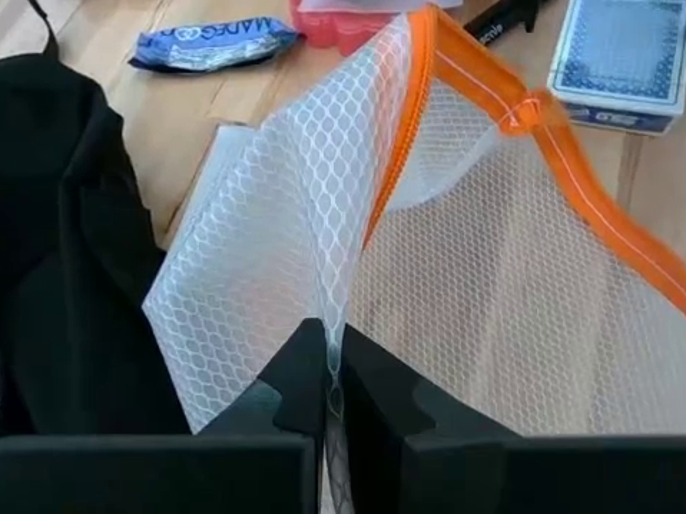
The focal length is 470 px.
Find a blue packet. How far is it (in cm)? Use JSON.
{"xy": [191, 49], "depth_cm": 34.9}
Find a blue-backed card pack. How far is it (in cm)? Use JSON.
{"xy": [617, 83], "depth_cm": 25.1}
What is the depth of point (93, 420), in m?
0.186
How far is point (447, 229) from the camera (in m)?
0.253
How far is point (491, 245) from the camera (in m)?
0.244
